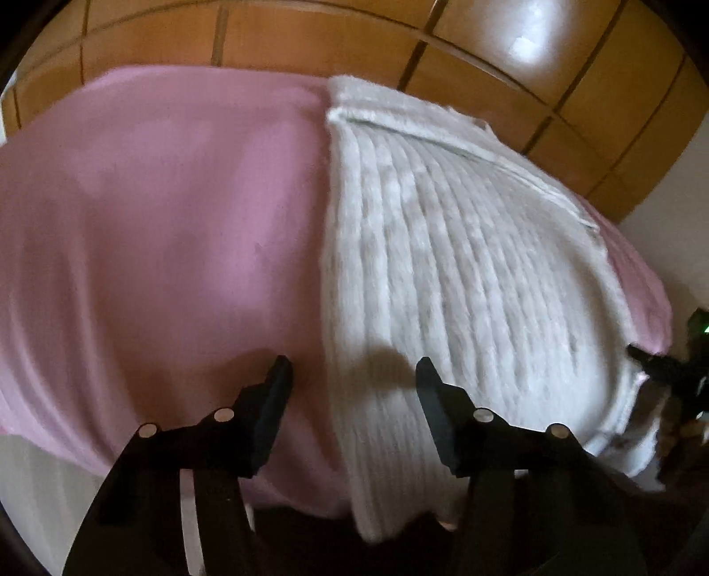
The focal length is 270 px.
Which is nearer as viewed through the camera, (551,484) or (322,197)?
(551,484)

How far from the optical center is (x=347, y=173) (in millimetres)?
186

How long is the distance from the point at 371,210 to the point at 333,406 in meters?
0.121

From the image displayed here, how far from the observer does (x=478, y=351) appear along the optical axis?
0.462ft

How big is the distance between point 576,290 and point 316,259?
0.250m

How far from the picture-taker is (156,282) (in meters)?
0.111

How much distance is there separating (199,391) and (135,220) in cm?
11.2

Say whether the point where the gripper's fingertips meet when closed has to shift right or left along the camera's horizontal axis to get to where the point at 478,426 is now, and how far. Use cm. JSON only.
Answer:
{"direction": "right", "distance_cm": 3.9}

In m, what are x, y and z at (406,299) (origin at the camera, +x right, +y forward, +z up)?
(0.028, 0.145, -0.003)

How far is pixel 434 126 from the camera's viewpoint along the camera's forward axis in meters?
0.261

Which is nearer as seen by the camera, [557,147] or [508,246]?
[508,246]

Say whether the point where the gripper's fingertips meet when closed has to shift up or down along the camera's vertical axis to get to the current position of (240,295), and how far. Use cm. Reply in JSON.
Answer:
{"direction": "up", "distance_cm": 3.4}

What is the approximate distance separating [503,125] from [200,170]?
2.296 feet

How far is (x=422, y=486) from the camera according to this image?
0.327 ft

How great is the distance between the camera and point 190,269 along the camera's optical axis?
12.1 centimetres

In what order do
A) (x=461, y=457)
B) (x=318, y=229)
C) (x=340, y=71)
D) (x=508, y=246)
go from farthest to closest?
(x=340, y=71)
(x=508, y=246)
(x=318, y=229)
(x=461, y=457)

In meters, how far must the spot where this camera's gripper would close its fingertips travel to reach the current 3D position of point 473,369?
0.066

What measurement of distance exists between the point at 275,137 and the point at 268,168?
0.053m

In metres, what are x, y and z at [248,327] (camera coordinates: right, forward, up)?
(-0.048, 0.118, -0.016)

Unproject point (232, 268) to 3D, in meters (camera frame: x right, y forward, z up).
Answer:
(-0.061, 0.130, 0.013)

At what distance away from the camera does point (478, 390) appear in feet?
0.430

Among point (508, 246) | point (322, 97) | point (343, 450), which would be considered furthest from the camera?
point (322, 97)

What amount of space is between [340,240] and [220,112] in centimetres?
21.3

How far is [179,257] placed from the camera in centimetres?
12.3

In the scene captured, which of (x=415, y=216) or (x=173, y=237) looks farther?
(x=415, y=216)

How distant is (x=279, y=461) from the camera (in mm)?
95

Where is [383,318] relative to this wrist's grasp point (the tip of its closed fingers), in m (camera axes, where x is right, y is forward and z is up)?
(0.015, 0.005, 0.022)
